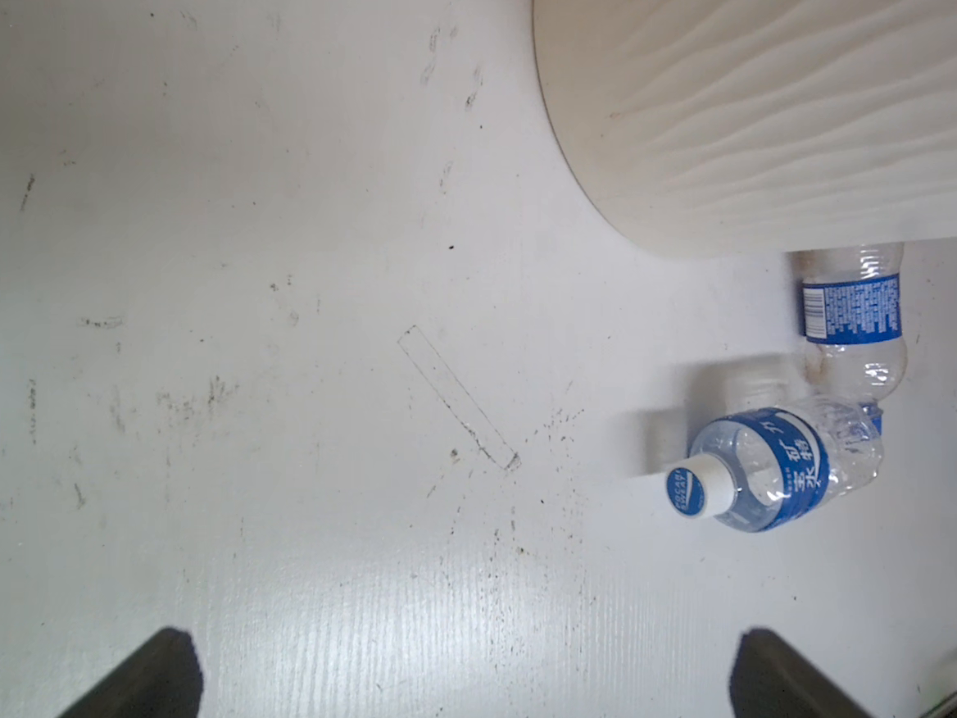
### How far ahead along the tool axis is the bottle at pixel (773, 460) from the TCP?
18.4 cm

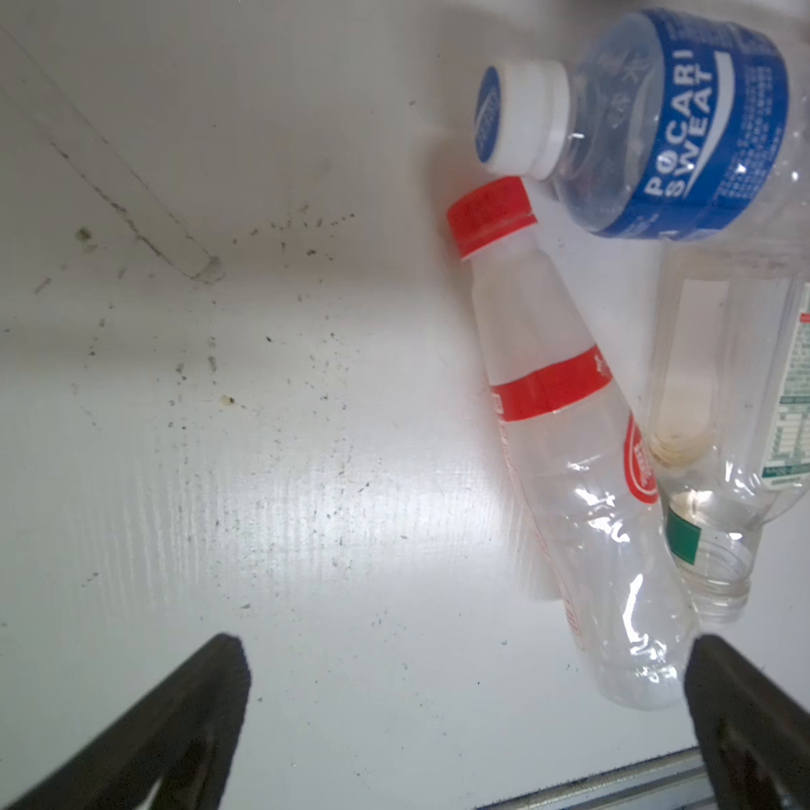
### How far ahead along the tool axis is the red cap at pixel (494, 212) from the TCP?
9.9 cm

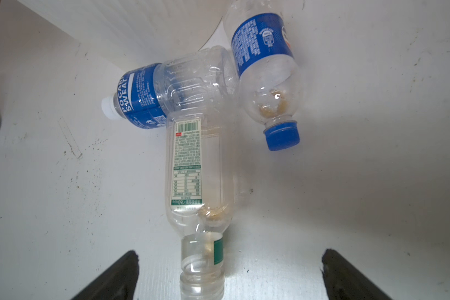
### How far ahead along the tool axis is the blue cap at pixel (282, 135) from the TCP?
9.8 cm

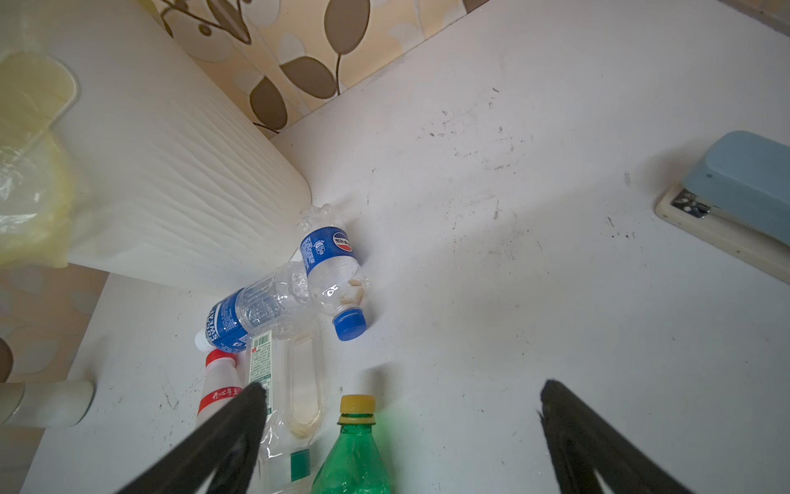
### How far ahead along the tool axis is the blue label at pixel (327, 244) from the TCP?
20.9 cm

